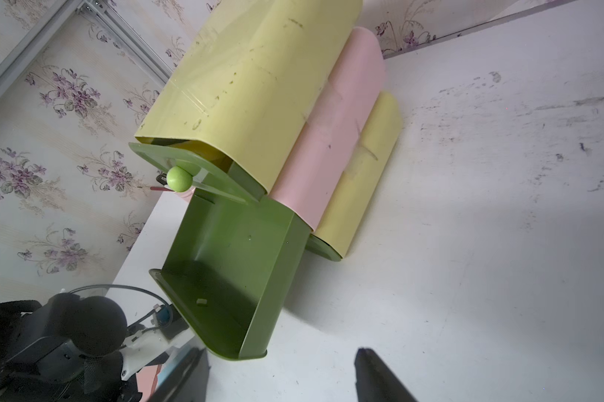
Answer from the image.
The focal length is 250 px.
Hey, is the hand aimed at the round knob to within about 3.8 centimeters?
no

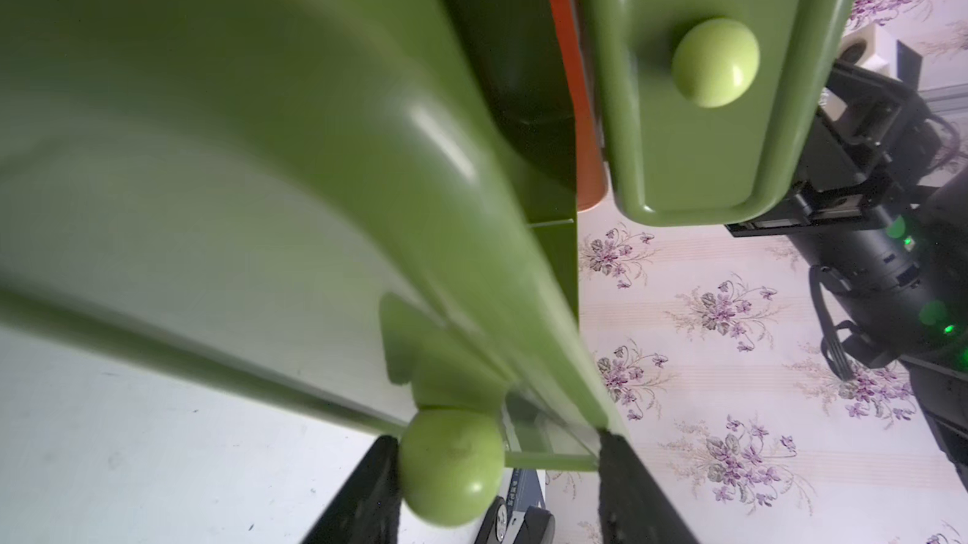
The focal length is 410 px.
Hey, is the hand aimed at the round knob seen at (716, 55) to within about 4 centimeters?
no

